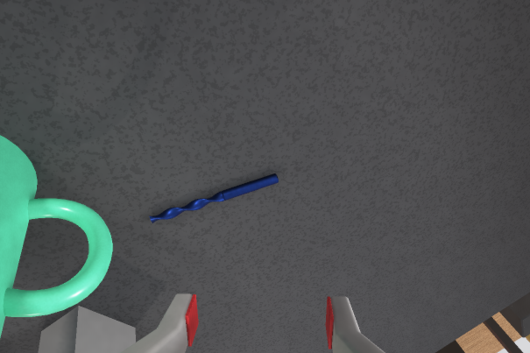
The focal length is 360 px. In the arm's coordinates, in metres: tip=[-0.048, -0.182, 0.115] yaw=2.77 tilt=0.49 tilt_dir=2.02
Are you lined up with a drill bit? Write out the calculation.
Drill bit: at (218, 197)
Going straight down, the gripper lands at: (218, 187)
Gap right in the image ~ -0.002 m
Gap up in the image ~ -0.004 m
Image right, in the arm's axes = (cos(yaw), sin(yaw)) = (cos(2.77), sin(2.77)) = (-0.932, 0.363)
Image up, in the arm's axes = (-sin(yaw), cos(yaw)) = (-0.363, -0.932)
Move = gap right * image right + gap up * image up = -0.002 * (-0.932, 0.363) + (-0.004) * (-0.363, -0.932) = (0.003, 0.003) m
Target = tip + move = (-0.048, -0.182) + (0.003, 0.003) = (-0.045, -0.179) m
Distance to move = sqrt(0.003**2 + 0.003**2) = 0.004 m
Lined up (within 0.02 m)? 0.004 < 0.02, so yes
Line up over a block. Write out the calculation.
Block: at (81, 344)
Going straight down, the gripper lands at: (218, 187)
Gap right in the image ~ -0.109 m
Gap up in the image ~ -0.083 m
Image right, in the arm's axes = (cos(yaw), sin(yaw)) = (cos(2.77), sin(2.77)) = (-0.932, 0.363)
Image up, in the arm's axes = (-sin(yaw), cos(yaw)) = (-0.363, -0.932)
Move = gap right * image right + gap up * image up = -0.109 * (-0.932, 0.363) + (-0.083) * (-0.363, -0.932) = (0.132, 0.038) m
Target = tip + move = (-0.048, -0.182) + (0.132, 0.038) = (0.084, -0.144) m
Distance to move = sqrt(0.132**2 + 0.038**2) = 0.137 m
Lined up to begin with (within 0.02 m)? 0.137 >= 0.02, so no
